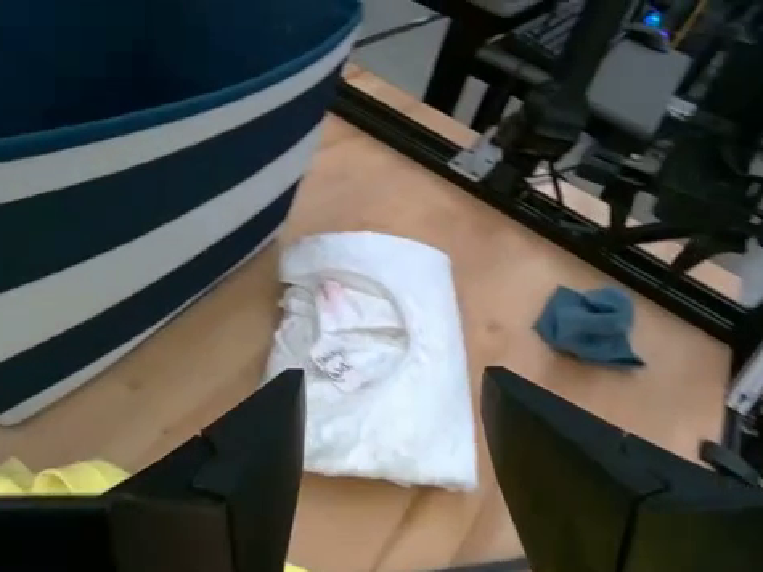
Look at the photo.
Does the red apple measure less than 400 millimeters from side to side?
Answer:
I can't answer that: there isn't a red apple in the photo.
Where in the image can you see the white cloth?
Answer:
x=376, y=354
